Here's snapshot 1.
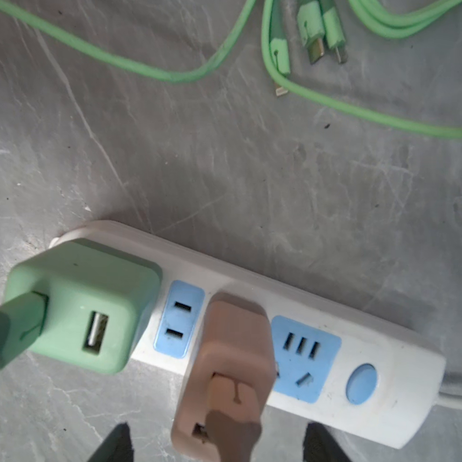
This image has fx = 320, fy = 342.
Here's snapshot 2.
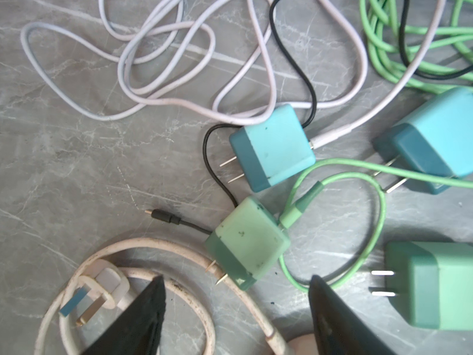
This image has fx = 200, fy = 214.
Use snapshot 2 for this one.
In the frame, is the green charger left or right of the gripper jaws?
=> right
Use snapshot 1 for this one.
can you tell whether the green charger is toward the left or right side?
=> left
